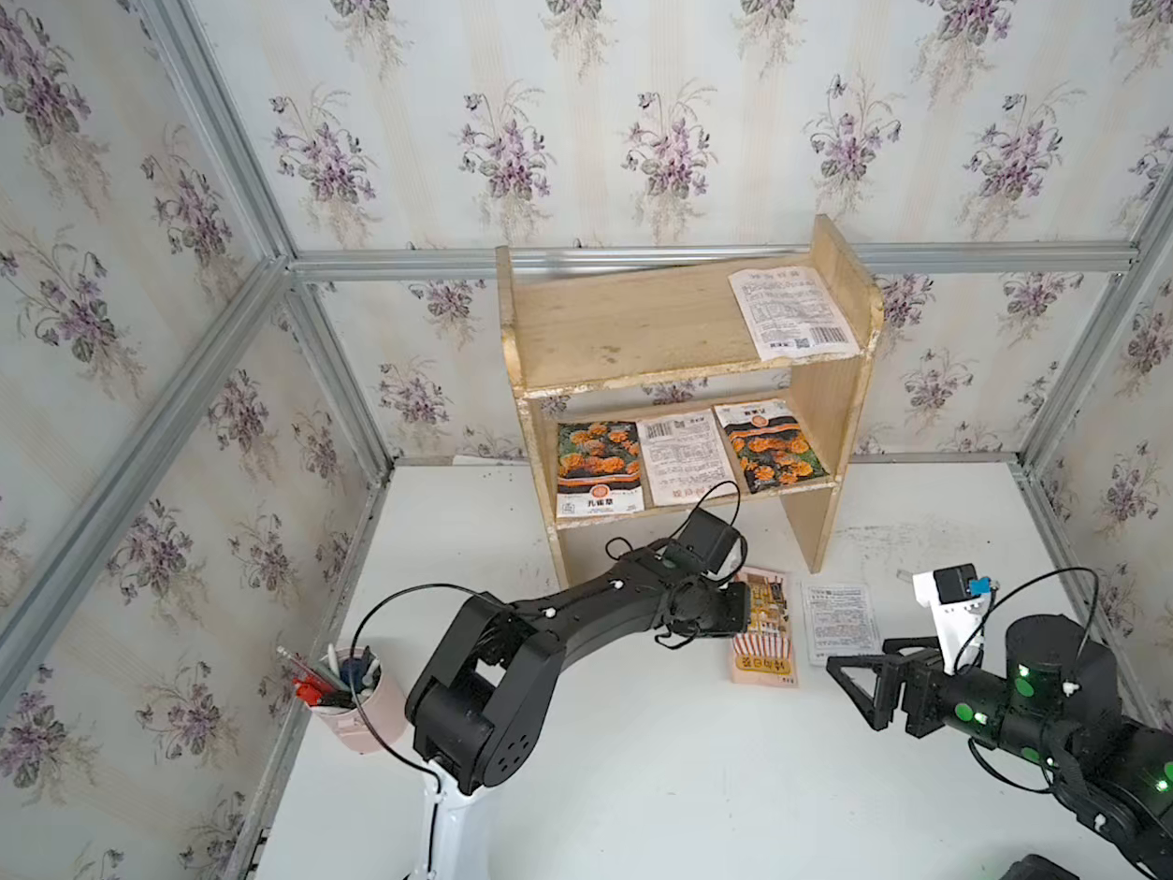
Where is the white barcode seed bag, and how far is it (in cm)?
(784, 309), 78.2 cm
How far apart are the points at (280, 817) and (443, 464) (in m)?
0.624
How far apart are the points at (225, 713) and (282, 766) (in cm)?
11.7
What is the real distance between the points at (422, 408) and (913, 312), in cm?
83.0
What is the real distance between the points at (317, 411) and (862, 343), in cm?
84.0
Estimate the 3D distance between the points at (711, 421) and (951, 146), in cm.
46.8
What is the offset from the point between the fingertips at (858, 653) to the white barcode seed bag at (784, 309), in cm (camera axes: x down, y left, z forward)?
-37.5, 5.9, 10.2
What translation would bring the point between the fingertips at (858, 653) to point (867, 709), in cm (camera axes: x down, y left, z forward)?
3.3, 1.3, -8.3
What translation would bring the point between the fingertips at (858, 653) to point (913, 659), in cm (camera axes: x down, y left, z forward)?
-1.3, -2.2, -9.7
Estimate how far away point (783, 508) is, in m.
1.166
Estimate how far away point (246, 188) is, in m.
0.857
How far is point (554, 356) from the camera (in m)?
0.735
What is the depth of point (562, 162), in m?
0.888
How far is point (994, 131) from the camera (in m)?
0.870
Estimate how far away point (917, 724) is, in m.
0.579
